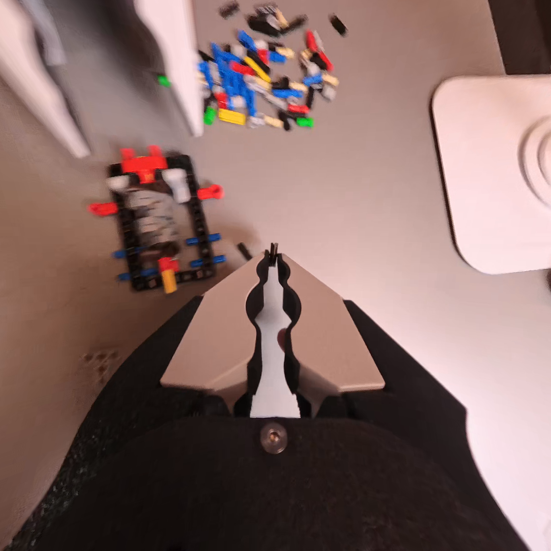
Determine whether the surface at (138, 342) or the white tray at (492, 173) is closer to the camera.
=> the surface at (138, 342)
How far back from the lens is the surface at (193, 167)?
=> 0.172 m
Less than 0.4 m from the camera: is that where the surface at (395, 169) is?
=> yes
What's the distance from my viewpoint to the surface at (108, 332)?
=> 0.158 m
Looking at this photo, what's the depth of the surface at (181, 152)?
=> 0.173 m
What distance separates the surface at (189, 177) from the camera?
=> 0.161 m
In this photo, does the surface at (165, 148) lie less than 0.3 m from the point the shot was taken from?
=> yes
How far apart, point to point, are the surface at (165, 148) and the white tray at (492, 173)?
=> 0.266 m
